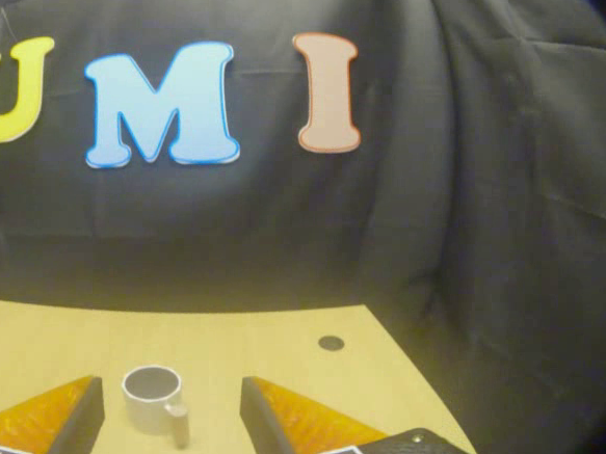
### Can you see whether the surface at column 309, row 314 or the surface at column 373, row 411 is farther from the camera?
I'd go with the surface at column 309, row 314.

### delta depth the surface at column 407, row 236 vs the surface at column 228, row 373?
336 millimetres, approximately.

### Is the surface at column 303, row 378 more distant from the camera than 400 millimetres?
yes

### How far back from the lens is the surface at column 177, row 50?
Depth: 620 millimetres.

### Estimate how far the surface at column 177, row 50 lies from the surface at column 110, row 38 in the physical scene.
Approximately 163 millimetres.

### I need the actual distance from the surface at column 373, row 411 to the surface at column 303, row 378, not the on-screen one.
The distance is about 147 millimetres.

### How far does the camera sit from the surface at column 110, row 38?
I'd estimate 580 millimetres.

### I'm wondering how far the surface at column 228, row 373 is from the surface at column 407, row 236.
The distance is about 576 millimetres.

